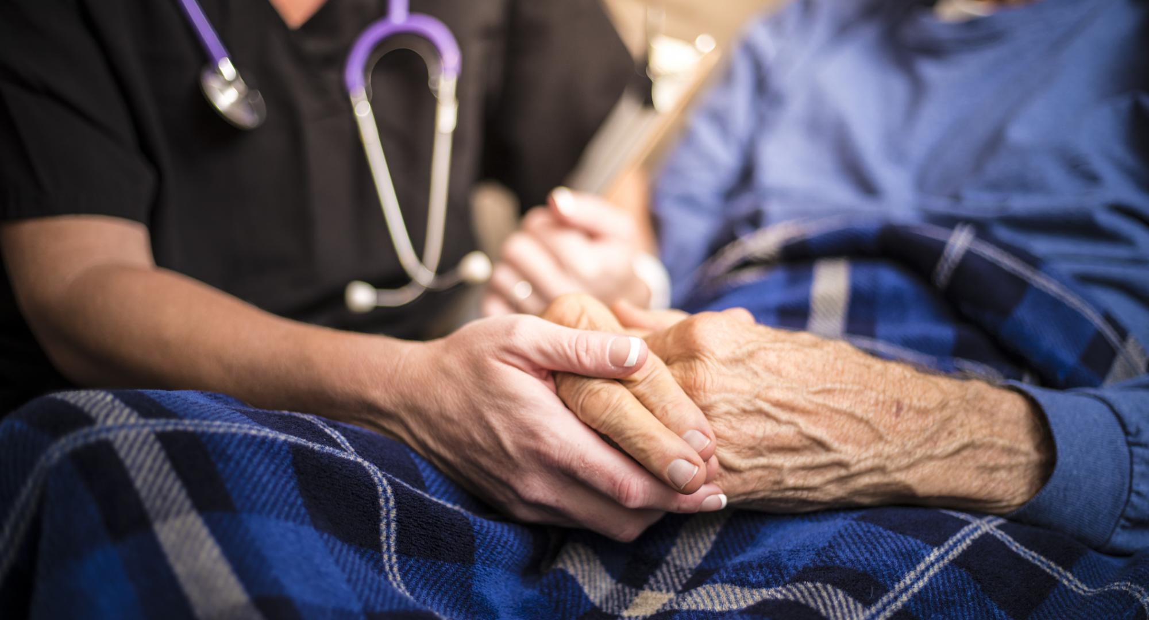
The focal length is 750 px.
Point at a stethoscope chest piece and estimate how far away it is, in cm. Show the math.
Pixel: (232, 95)
Opposite edges: (205, 66), (259, 124)
Size in the image = √((259 − 205)² + (124 − 66)²) = 79 px
Physical size ≈ 5.0 cm
Depth = focal length × physical size / size in the image = 750 × 5.0 / 79 = 47.5 cm
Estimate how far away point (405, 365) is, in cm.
36.9
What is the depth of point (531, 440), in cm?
34.7
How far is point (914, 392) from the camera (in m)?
0.40
